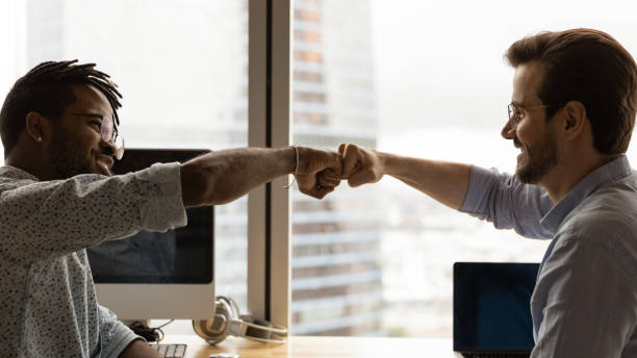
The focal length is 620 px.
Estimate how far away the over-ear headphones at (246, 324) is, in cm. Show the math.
Endpoints: (214, 300), (285, 340)
True size: about 30.7 cm
Size in the image = sqrt((285 - 214)^2 + (340 - 300)^2) = 81 px
Distance = focal length * true size / size in the image = 620 * 30.7 / 81 = 235.0 cm
